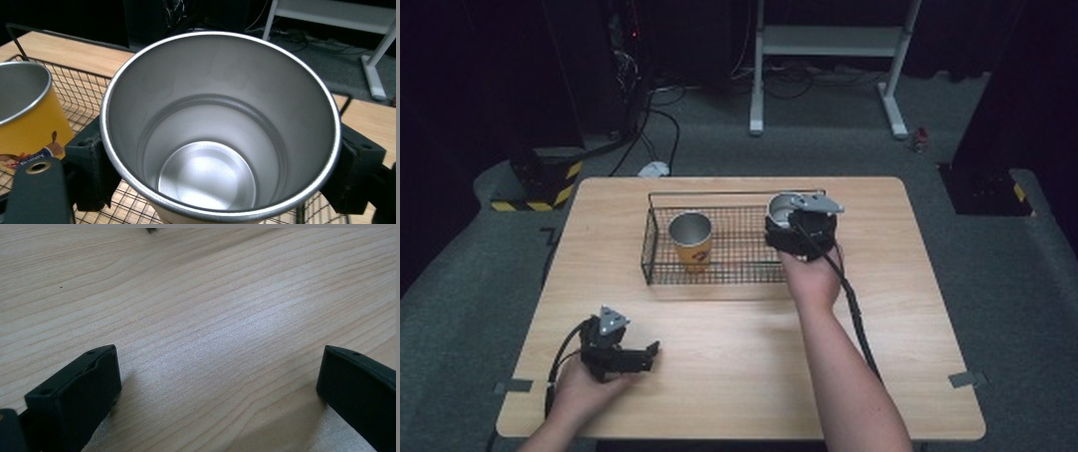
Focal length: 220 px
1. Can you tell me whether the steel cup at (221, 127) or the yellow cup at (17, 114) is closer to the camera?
The steel cup.
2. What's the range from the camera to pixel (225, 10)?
1556 millimetres.
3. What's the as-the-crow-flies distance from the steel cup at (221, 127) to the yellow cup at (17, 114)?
146 millimetres.
